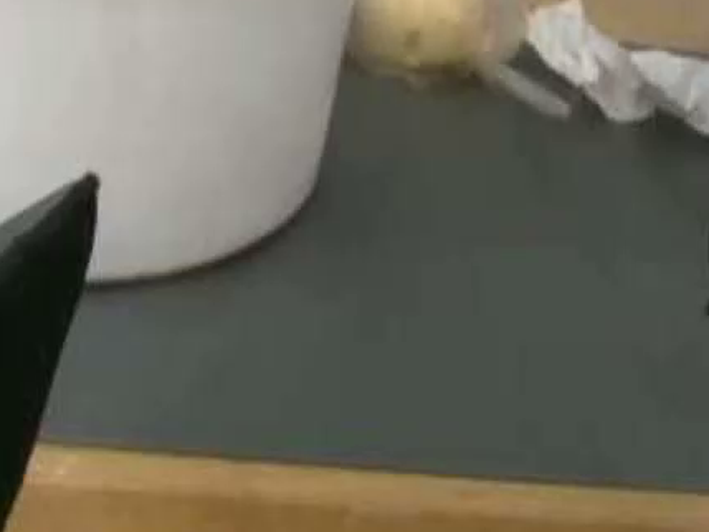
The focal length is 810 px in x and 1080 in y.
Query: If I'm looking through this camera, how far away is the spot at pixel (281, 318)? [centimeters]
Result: Approximately 26.5cm.
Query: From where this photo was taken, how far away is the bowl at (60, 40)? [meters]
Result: 0.210m from the camera.
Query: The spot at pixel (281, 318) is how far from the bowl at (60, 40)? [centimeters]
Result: Roughly 9.6cm in a straight line.
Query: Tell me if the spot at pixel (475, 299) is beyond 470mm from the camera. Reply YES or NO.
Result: NO
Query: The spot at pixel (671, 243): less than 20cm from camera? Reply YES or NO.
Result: NO
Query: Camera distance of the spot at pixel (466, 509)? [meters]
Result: Its depth is about 0.212m.
